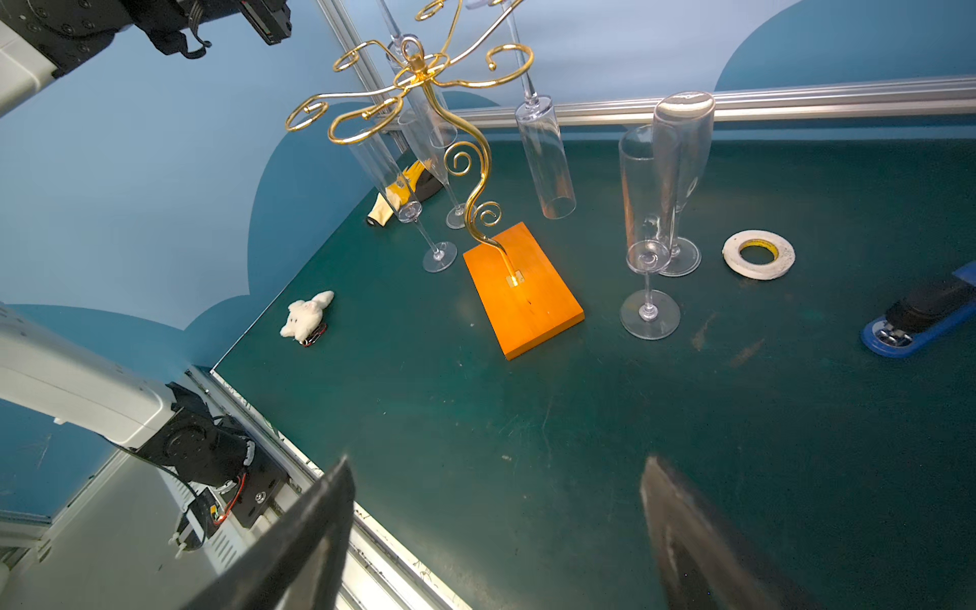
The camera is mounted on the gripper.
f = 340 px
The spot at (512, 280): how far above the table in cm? It's 2.4cm up.
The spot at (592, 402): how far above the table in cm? It's 0.0cm up.
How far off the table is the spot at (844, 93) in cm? It's 7.6cm up.
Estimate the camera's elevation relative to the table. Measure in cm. The camera is at 41.2cm.
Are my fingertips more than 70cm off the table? No
